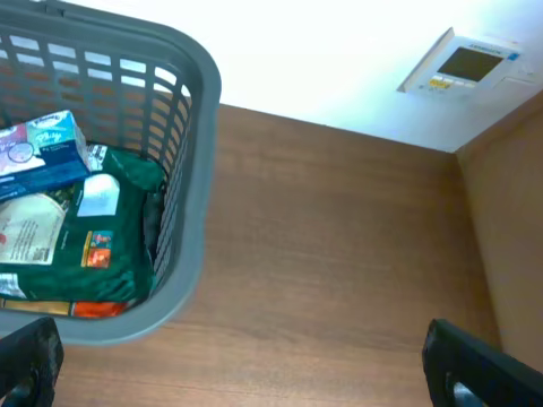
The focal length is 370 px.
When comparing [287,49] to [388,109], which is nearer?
[287,49]

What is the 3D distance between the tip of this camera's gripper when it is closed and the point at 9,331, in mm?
198

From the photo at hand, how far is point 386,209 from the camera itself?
709 millimetres

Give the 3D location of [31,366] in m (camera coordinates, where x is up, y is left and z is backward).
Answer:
(-0.037, 0.054, -0.077)

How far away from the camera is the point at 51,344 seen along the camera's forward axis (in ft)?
0.284

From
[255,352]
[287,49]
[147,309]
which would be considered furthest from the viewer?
[287,49]

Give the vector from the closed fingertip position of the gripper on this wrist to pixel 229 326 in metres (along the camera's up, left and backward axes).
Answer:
(-0.142, 0.054, -0.432)

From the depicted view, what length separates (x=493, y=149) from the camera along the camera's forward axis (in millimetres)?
753

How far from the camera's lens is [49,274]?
370 millimetres

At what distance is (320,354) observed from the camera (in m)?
0.551

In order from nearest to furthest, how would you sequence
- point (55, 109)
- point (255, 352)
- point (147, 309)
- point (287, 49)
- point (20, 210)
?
point (147, 309), point (20, 210), point (55, 109), point (255, 352), point (287, 49)

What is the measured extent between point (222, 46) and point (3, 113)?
33.1 cm

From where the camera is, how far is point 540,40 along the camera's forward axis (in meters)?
0.572

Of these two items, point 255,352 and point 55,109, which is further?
point 255,352

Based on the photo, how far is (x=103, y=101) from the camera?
42.4 cm

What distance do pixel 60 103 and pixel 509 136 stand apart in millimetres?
768

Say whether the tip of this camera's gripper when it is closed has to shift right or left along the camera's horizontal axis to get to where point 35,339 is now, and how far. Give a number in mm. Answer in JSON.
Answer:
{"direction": "left", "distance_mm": 46}

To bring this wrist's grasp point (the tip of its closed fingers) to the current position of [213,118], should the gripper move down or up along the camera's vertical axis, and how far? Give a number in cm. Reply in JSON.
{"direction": "up", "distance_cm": 11.3}

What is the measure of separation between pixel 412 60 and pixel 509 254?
0.385 metres

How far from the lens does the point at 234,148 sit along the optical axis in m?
0.667

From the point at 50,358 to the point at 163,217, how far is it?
1.264ft

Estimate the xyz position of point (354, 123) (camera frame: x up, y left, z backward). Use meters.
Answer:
(0.160, -0.165, -0.751)

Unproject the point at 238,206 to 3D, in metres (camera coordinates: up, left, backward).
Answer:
(-0.005, 0.057, -0.617)

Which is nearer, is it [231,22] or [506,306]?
[231,22]

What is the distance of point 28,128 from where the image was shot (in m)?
0.410

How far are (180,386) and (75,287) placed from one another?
0.201 m

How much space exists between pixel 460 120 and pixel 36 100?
28.53 inches
